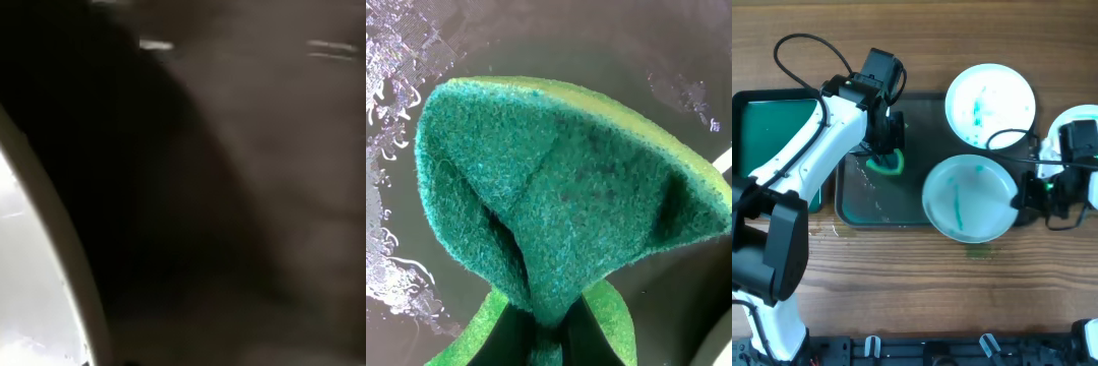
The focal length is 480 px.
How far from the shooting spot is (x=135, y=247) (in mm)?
99

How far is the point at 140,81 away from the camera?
0.089 m

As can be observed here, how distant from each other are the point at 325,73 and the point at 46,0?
0.170 ft

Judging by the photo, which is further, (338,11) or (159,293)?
(159,293)

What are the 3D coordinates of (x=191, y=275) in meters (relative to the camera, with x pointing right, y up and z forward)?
(0.001, -0.019, 0.098)

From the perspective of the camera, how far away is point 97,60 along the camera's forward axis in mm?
90

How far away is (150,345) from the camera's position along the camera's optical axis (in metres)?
0.106

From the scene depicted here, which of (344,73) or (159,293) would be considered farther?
(159,293)

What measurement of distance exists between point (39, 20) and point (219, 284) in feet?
0.206

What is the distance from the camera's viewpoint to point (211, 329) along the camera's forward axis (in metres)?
0.100

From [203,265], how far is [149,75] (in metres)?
0.038

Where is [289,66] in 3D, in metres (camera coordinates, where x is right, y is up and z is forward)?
(0.016, 0.018, 0.080)

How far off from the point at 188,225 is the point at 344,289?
0.098 ft

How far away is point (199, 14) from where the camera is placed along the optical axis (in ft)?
0.268

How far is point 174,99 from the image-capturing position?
0.088 metres

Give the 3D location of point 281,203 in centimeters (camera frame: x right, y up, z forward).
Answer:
(1.7, -0.4, 8.7)

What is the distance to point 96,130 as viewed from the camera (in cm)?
9.4

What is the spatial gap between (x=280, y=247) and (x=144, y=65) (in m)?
0.041

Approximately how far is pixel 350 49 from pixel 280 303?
47 mm

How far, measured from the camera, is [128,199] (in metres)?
0.097
